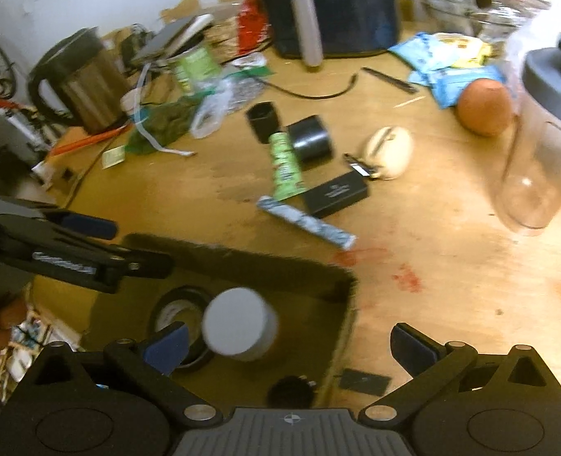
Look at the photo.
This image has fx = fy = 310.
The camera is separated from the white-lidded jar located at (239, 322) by 8.7 inches.
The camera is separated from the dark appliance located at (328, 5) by 15.7 inches.
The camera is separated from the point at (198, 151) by 17.3 inches.
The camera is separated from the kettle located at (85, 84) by 20.1 inches.
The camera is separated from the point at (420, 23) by 20.8 inches.
